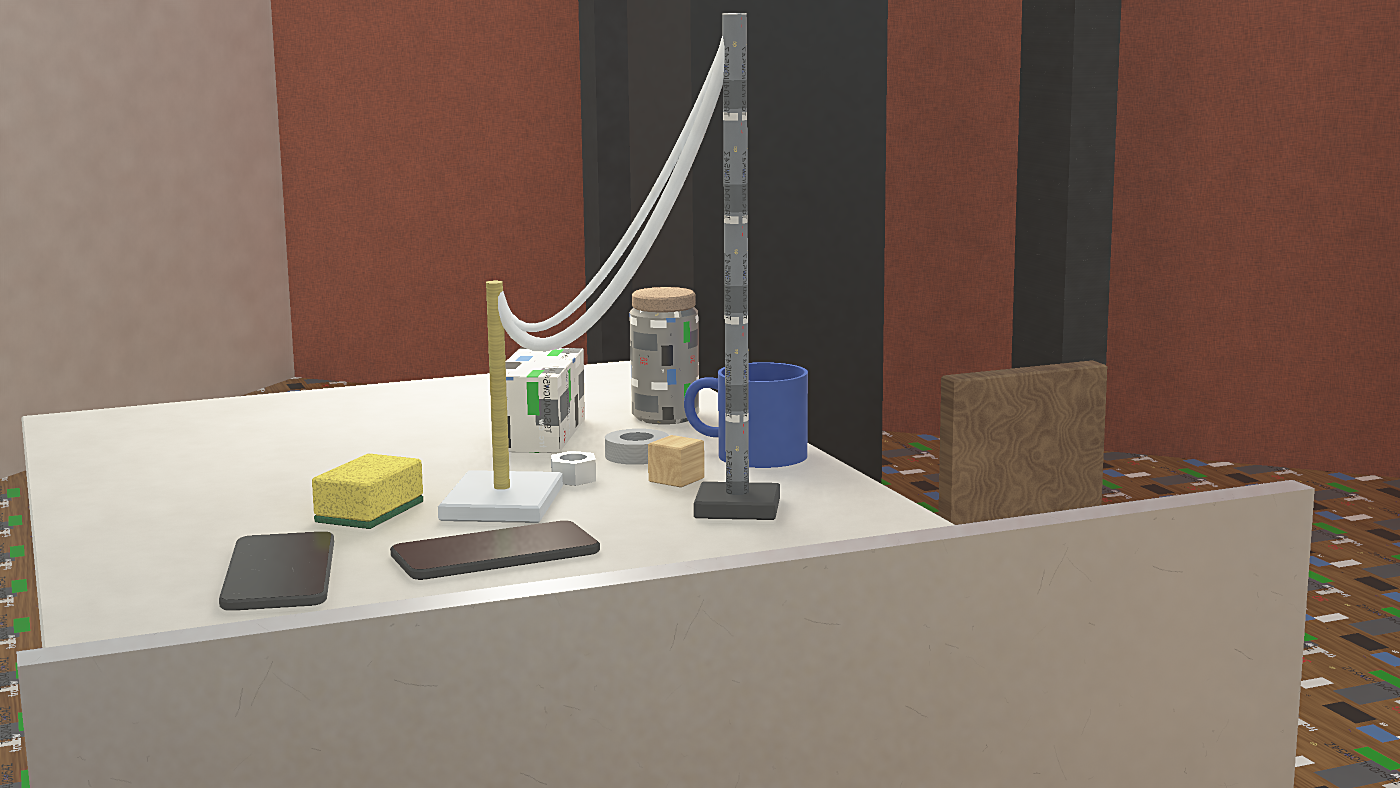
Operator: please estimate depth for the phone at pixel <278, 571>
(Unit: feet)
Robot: approximately 4.4 ft
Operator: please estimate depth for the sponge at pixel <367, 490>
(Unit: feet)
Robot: approximately 4.8 ft
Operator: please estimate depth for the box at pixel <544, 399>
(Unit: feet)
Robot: approximately 5.5 ft
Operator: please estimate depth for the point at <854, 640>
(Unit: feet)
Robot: approximately 3.2 ft
